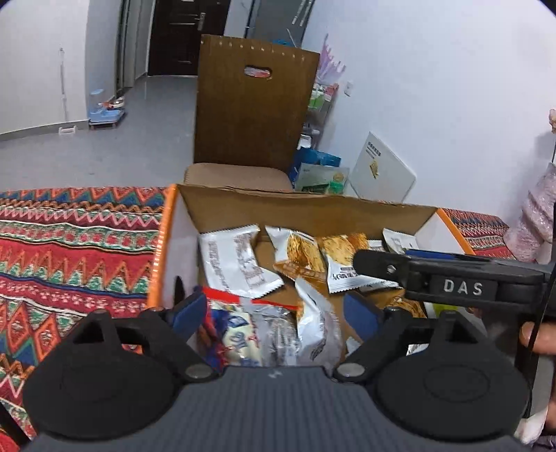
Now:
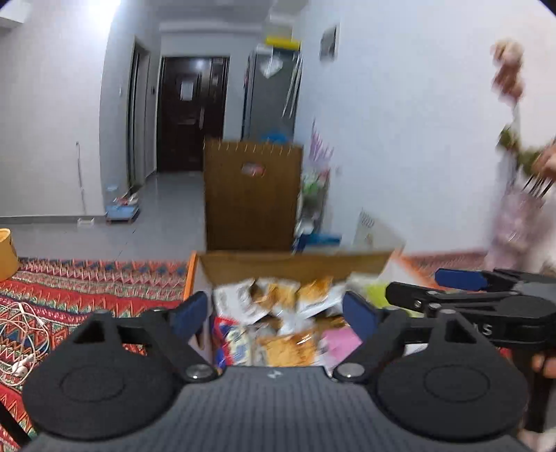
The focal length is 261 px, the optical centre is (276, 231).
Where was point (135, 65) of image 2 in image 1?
out of view
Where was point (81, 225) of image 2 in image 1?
[63, 134]
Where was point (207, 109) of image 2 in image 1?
[209, 12]
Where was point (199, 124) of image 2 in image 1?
[198, 26]
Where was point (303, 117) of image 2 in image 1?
[315, 29]
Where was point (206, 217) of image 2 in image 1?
[196, 122]
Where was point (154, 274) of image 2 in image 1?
[119, 206]
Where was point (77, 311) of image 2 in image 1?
[19, 273]
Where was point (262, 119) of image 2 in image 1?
[269, 26]
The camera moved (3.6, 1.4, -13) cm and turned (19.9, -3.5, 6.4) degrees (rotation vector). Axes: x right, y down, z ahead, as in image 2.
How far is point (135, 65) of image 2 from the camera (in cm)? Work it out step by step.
In image 1: out of view, so can't triangulate
Depth by eye ≈ 249.6 cm
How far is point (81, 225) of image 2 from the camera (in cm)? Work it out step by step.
In image 1: (63, 134)
Lens distortion: too large to triangulate
Depth by eye ≈ 207.5 cm
